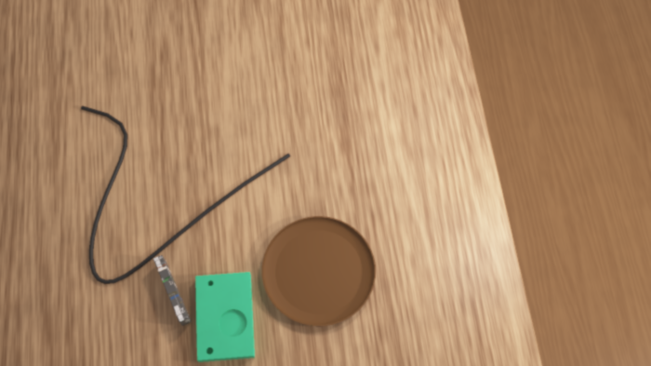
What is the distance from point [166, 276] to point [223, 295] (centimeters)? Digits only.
9.0
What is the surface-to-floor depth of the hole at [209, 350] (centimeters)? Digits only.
1.0
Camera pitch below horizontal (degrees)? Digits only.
66
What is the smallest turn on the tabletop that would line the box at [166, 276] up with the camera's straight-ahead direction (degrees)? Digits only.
27
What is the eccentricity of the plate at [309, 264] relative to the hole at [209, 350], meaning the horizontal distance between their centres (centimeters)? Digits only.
20.0
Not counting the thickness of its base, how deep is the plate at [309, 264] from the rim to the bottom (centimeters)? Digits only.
1.0
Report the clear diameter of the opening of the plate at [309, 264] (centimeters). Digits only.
16.9
